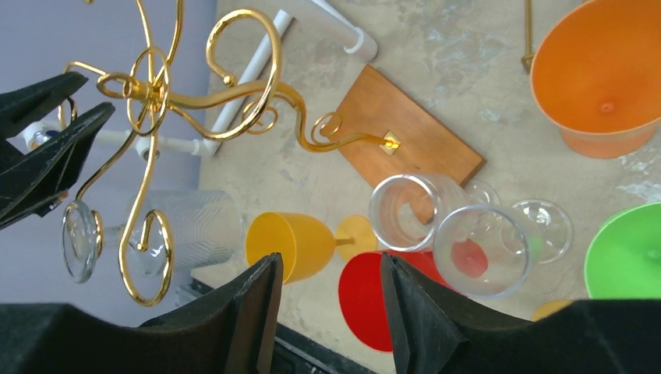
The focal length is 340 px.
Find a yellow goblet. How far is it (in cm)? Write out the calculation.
Pixel: (310, 253)
Edges: (309, 276), (312, 217)
Apparent size = √((312 − 309)² + (276 − 217)²) = 59 px
Actual size ≈ 6.6 cm
Depth = focal length × actual size / apparent size = 340 × 6.6 / 59 = 38.0 cm
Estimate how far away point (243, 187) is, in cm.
66.4
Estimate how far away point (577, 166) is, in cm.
33.5
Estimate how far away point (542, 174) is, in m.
0.353
